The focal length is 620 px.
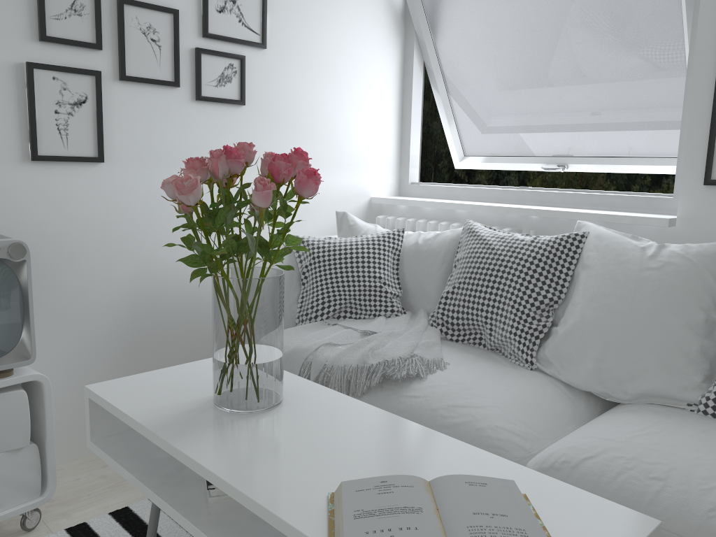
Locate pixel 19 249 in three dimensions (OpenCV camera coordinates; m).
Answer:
(-0.89, -0.05, 1.64)

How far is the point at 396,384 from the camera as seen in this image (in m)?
1.85

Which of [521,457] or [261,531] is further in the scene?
[521,457]

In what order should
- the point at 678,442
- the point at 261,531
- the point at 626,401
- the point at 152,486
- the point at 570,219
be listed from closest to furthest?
the point at 261,531, the point at 152,486, the point at 678,442, the point at 626,401, the point at 570,219

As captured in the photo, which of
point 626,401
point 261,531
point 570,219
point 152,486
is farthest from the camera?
point 570,219

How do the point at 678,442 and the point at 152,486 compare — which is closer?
the point at 152,486

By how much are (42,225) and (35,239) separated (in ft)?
0.17

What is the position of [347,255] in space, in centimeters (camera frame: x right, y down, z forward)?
(-4, -5, 238)

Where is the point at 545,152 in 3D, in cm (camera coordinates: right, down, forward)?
(92, -57, 305)

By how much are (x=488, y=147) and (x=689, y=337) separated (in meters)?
1.81

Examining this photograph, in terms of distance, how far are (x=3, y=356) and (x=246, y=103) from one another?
135 cm

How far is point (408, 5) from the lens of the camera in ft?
9.94

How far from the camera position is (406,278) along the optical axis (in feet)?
8.04

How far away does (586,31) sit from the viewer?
257cm

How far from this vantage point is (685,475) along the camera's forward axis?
131cm

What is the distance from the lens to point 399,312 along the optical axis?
236 cm

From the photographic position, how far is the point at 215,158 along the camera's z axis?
1248 millimetres

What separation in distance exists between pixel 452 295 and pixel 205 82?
1243mm

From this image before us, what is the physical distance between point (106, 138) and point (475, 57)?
1760 mm

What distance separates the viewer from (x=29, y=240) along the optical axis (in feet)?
6.65

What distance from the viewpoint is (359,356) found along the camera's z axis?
6.33 ft

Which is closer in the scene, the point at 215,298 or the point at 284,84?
the point at 215,298

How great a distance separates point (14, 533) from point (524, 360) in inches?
62.7
